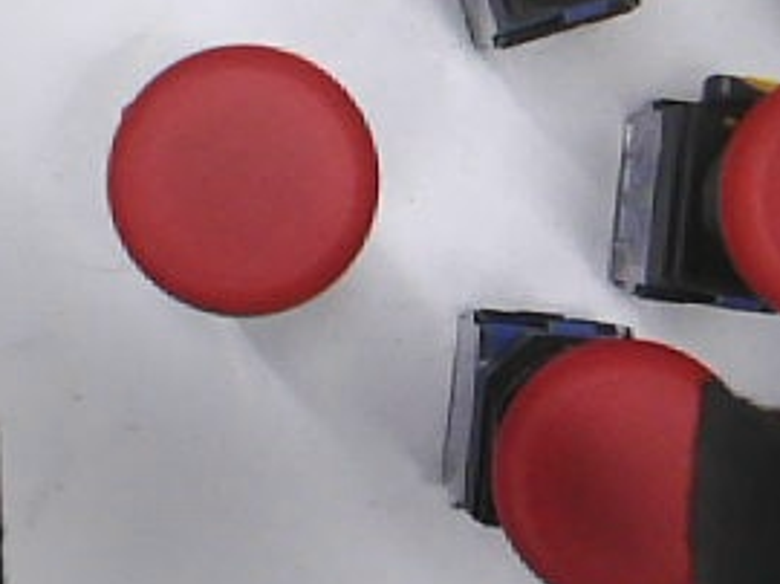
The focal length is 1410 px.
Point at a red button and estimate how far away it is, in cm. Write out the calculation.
Location: (241, 157)
Edges: (111, 180), (377, 180)
Size in the image = 377 - 111 = 266 px
Physical size ≈ 3.7 cm
Distance from the camera = focal length × physical size / size in the image = 1410 × 3.7 / 266 = 19.6 cm
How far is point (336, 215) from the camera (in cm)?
19.8
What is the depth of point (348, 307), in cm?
27.3
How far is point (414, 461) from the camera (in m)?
0.273
